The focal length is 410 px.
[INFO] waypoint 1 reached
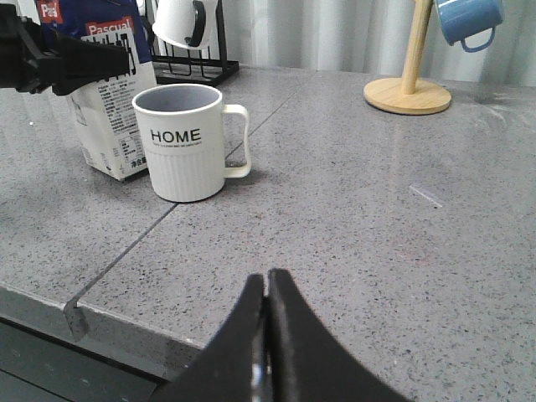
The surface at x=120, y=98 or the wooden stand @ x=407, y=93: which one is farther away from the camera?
Probably the wooden stand @ x=407, y=93.
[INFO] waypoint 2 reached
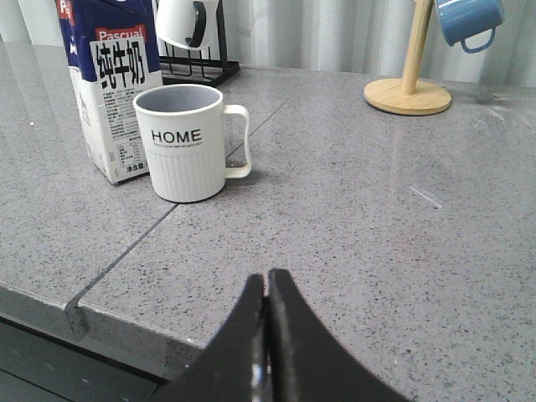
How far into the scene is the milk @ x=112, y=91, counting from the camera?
Close to 390 millimetres.
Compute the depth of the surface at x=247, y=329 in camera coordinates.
It's 83 millimetres away.
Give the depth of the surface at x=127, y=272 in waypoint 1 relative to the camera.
Estimated at 327 millimetres.
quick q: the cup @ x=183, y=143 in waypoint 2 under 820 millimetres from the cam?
Yes
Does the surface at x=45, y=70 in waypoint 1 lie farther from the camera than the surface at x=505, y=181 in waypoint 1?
No
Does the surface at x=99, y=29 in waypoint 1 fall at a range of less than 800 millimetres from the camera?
Yes
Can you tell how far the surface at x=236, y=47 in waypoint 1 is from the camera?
Looks like 829 millimetres.
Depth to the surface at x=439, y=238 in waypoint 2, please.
Looks like 356 millimetres.
